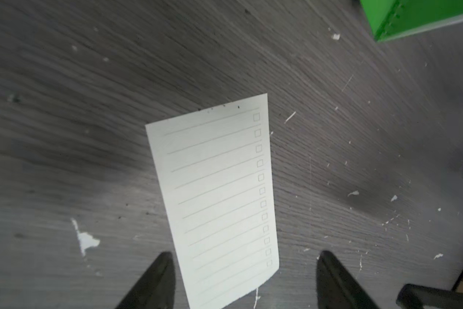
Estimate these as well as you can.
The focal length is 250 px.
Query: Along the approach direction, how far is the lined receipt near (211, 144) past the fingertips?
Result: 0.053 m
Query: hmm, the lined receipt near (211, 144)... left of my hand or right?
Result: left
